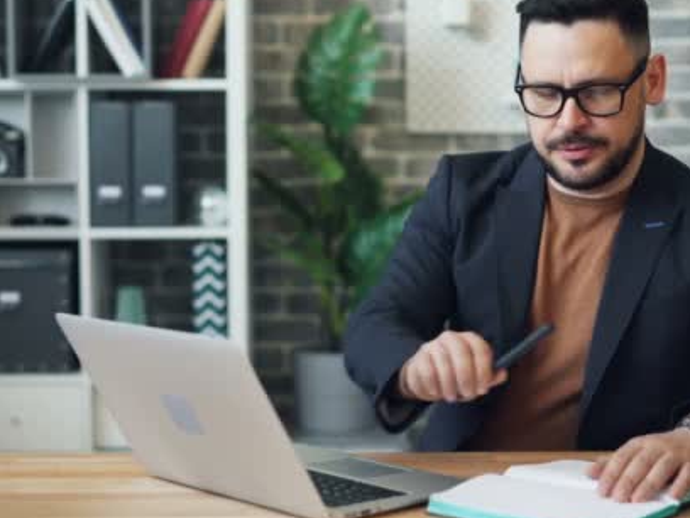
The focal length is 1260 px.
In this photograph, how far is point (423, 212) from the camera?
2.09m

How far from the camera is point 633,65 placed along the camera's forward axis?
6.14ft

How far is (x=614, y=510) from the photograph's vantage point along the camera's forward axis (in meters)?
1.30

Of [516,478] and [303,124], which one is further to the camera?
[303,124]

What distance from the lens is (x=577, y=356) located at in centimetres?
195

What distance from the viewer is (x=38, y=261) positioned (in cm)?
354

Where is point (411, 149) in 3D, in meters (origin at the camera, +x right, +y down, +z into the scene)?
(0.21, -0.34, 3.92)

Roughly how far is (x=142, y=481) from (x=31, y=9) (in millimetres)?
2535

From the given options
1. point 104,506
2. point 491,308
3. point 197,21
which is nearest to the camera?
point 104,506

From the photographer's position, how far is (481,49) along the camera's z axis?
3.86 metres

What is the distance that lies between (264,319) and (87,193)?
728mm

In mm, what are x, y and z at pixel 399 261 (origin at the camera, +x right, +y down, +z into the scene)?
(90, 4, 2060)

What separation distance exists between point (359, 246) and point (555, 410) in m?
1.68

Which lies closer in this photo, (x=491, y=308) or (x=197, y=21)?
(x=491, y=308)

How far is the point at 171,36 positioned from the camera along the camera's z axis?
3860mm

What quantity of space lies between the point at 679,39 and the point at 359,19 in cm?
102

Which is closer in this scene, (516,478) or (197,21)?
(516,478)

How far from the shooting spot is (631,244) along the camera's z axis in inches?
75.0

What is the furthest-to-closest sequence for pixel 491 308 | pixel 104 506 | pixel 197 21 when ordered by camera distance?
1. pixel 197 21
2. pixel 491 308
3. pixel 104 506

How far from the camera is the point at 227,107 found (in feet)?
11.7

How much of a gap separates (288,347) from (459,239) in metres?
2.00

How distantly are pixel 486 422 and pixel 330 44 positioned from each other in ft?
6.13

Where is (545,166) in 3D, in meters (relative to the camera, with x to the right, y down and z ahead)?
(0.31, -0.14, 1.94)
